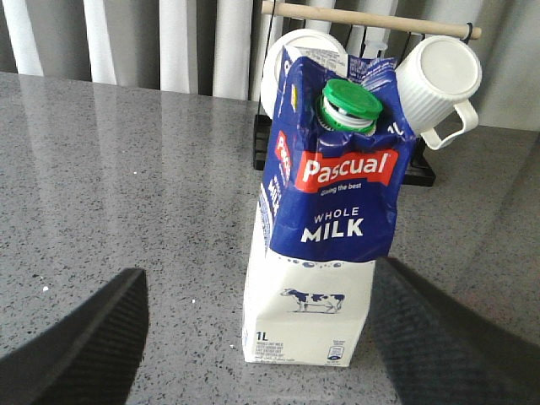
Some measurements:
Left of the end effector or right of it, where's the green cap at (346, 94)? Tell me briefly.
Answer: Right.
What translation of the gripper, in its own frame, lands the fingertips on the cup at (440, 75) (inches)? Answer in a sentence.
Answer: It's 6.9 inches right, 1.1 inches up and 13.0 inches forward.
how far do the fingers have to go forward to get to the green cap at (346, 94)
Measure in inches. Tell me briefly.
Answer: 4.1 inches in the pointing direction.
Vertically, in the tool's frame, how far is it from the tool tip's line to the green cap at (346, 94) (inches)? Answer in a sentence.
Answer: Move 1.7 inches up.
